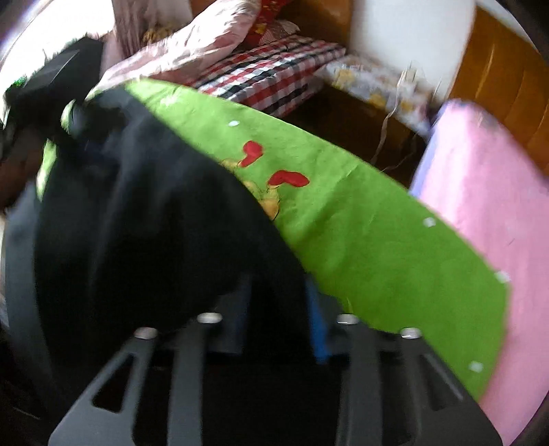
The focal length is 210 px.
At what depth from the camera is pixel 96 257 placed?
0.143m

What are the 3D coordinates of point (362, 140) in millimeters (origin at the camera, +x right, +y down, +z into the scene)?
(493, -488, 1023)

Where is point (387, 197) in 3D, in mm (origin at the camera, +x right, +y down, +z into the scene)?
(115, -32, 188)

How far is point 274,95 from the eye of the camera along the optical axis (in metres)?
0.756

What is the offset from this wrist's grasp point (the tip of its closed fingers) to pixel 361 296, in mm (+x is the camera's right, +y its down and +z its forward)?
(69, 17, 21)

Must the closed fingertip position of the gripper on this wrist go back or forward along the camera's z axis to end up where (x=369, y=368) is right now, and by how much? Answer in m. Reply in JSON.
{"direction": "back", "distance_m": 0.081}

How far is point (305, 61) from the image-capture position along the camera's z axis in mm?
712

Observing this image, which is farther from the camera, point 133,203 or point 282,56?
point 282,56

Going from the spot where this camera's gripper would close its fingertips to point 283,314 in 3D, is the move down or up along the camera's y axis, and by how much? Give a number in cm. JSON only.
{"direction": "down", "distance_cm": 2.6}

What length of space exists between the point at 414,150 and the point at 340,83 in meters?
0.541

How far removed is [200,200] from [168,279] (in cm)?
7.4

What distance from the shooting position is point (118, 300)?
0.131 metres

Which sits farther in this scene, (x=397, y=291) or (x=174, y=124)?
(x=174, y=124)

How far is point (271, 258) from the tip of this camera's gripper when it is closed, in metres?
0.037

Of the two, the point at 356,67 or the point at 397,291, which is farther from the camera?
the point at 356,67

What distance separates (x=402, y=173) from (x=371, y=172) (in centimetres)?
111.0

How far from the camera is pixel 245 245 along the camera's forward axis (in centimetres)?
16.7

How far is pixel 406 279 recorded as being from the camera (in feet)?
0.501

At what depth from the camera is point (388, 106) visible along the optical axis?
66.7 centimetres

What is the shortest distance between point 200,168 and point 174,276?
0.351 ft

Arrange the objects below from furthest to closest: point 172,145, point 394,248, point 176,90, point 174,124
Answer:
point 176,90
point 174,124
point 172,145
point 394,248

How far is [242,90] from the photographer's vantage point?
0.641 metres

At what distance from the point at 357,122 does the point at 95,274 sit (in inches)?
46.36

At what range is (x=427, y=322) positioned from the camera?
134mm

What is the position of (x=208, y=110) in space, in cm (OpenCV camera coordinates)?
(-9.4, -17.3, 26.8)

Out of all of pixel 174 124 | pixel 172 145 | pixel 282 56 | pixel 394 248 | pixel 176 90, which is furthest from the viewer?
pixel 282 56

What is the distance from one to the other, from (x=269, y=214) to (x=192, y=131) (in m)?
0.169
